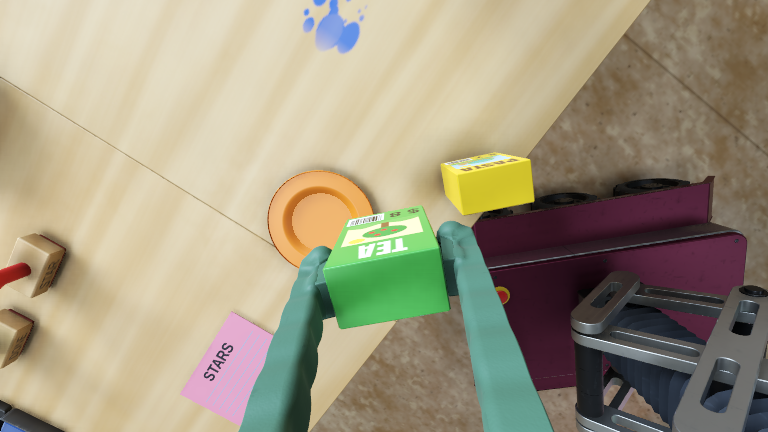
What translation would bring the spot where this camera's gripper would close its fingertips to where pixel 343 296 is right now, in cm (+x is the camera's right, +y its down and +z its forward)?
(-1.9, 1.2, -3.8)

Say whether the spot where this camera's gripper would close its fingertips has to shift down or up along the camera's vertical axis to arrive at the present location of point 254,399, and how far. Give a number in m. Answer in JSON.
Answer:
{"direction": "down", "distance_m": 0.024}

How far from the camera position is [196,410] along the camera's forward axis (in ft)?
1.200

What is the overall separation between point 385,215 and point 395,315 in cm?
7.1

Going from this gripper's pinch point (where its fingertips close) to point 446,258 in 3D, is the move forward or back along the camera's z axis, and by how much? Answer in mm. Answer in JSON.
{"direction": "back", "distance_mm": 39}

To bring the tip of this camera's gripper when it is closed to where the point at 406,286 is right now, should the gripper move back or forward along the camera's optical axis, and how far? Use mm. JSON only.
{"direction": "back", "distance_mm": 39}

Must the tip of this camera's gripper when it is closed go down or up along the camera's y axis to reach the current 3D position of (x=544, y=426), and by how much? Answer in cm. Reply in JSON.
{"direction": "down", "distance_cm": 1.7}

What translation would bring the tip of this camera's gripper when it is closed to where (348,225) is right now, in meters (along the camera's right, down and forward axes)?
(-0.023, -0.016, 0.016)

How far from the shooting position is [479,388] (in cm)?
7.5

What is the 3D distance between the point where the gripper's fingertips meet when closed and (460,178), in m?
0.081

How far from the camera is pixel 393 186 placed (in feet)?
0.965

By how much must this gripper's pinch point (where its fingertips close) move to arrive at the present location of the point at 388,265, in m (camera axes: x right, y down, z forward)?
(-0.001, -0.002, -0.042)

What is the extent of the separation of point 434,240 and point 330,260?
0.046 m

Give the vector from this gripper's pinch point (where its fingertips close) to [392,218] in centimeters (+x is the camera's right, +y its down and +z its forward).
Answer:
(0.2, -2.0, 1.1)

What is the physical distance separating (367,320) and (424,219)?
0.060 meters

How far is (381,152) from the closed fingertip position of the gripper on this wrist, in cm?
13.9

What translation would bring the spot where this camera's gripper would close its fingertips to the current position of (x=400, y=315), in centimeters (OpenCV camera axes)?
(0.5, 2.1, -3.6)

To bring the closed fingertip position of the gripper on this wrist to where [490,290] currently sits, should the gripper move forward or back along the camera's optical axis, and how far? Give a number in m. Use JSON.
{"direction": "back", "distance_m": 0.065}

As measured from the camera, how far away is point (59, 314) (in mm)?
338

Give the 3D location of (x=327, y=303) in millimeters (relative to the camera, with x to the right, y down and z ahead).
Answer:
(-25, 38, 139)
